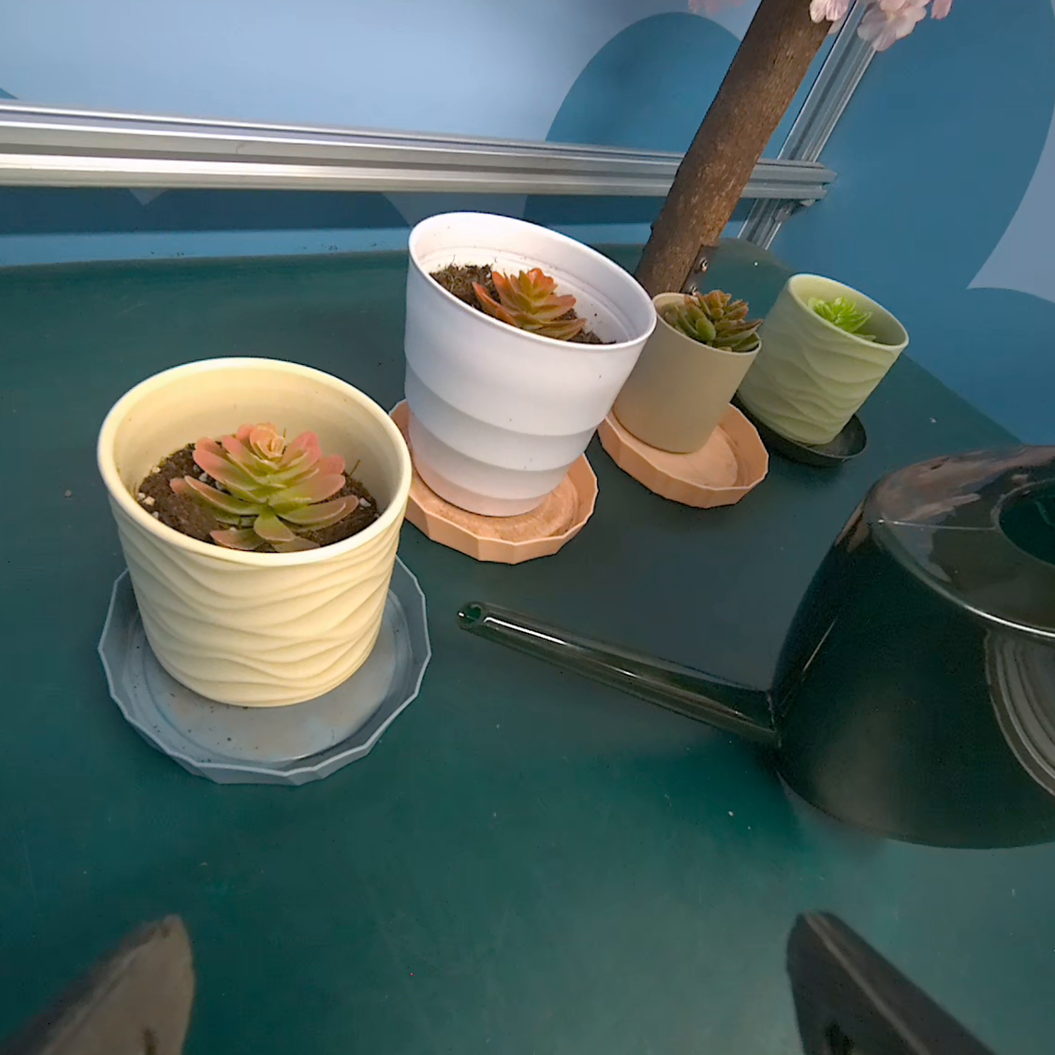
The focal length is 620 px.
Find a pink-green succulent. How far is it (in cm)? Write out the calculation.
Position in the image: (278, 479)
Endpoints: (207, 510), (343, 464)
Size in pixels = √((343 − 207)² + (510 − 464)²) = 144 px
Real size ≈ 5.2 cm
Distance = focal length × real size / size in pixels = 620 × 5.2 / 144 = 22.4 cm
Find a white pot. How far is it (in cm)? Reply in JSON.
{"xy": [512, 395], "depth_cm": 29.5}
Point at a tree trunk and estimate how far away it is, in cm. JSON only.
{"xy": [782, 38], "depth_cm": 40.9}
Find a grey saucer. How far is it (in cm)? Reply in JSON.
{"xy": [181, 721], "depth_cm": 24.9}
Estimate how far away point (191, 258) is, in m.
0.455
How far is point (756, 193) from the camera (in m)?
0.698
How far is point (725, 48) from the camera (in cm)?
59.5
